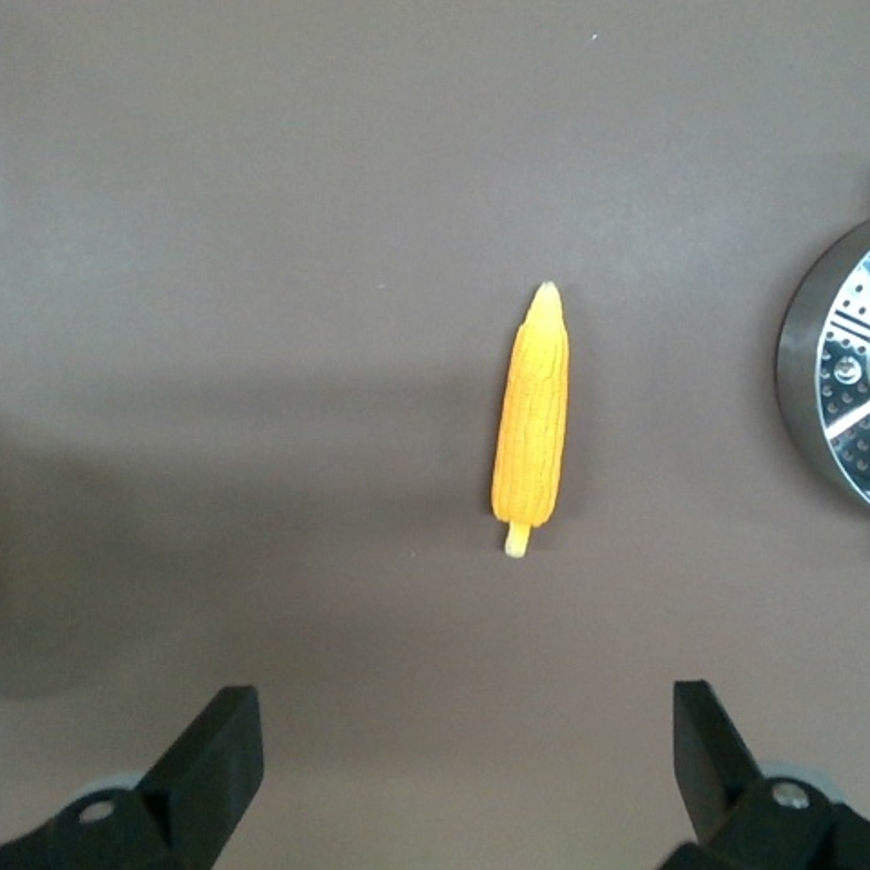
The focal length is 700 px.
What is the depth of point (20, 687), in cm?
60.5
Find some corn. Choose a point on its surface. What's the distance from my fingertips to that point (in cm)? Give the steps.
Where the fingertips would meet: pixel (469, 693), depth ≈ 16.4 cm
Corn: pixel (533, 428), depth ≈ 51.0 cm
Forward = object depth - fingertip depth = 51.0 - 16.4 = 34.6 cm
Right of the fingertips ≈ 2.4 cm
Down from the fingertips ≈ -6.6 cm
Distance = sqrt(forward^2 + right^2 + down^2) = sqrt(34.6^2 + 2.4^2 + (-6.6)^2) = 35.3 cm
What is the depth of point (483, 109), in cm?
50.4
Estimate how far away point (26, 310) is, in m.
0.541
